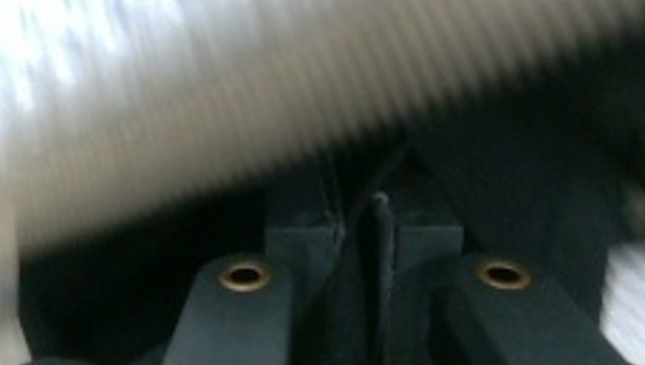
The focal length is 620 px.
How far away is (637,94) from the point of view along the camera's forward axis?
0.145 metres

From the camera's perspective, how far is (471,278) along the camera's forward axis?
2.98 inches

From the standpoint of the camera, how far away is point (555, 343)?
0.065 meters

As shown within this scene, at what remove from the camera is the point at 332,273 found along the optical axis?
0.088 metres

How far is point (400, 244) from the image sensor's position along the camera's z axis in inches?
3.40

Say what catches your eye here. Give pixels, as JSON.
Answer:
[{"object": "mesh bag", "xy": [253, 9]}]

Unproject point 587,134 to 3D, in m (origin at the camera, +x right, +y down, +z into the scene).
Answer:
(0.063, -0.012, 0.150)

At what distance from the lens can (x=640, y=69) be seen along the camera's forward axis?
0.146 meters

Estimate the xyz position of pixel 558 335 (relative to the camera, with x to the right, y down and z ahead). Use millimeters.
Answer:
(24, 16, 66)

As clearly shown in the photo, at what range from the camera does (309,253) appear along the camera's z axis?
88 mm

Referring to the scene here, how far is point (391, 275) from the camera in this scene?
8.9 centimetres
